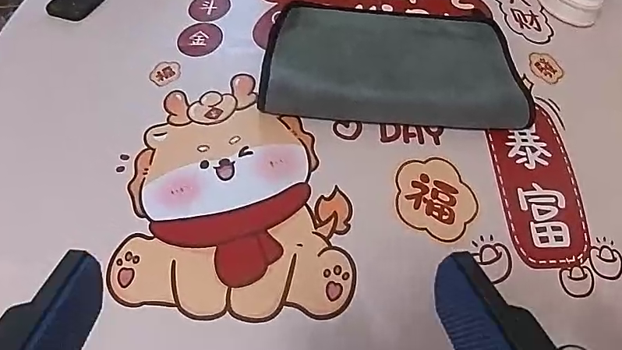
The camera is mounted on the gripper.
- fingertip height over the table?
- 25.0 cm
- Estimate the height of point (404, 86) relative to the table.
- 1.8 cm
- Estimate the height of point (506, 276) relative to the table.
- 0.0 cm
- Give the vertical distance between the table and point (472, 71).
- 1.7 cm
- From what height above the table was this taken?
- 37.3 cm
